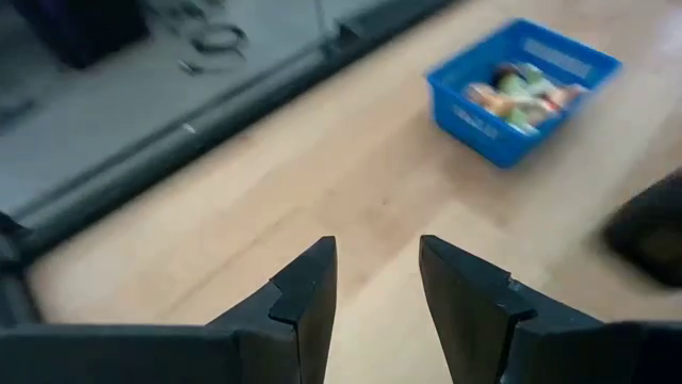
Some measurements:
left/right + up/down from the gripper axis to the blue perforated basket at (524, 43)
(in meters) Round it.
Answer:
Right by 0.19 m, up by 0.08 m
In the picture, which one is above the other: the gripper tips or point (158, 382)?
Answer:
The gripper tips
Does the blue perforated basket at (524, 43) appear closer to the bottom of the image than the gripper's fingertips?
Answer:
No
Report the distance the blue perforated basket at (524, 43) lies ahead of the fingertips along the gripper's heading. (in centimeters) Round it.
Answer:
31 cm
